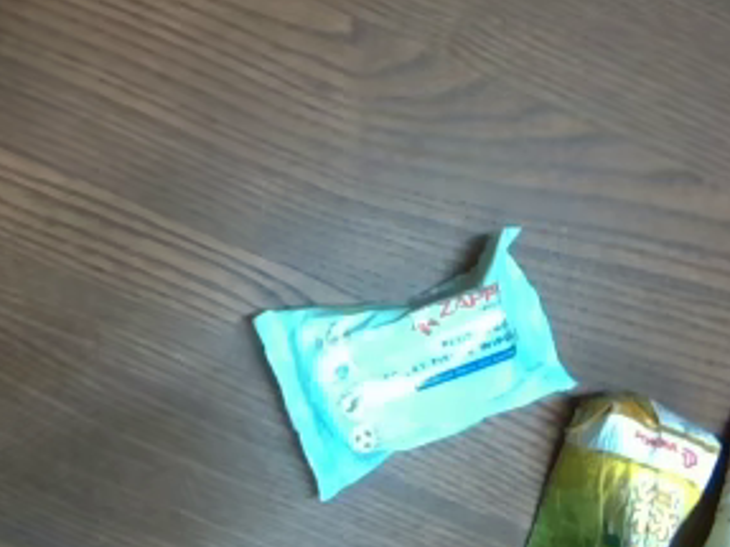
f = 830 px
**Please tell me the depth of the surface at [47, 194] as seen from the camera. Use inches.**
Around 14.1 inches

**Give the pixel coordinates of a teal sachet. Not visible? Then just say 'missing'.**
[415, 357]

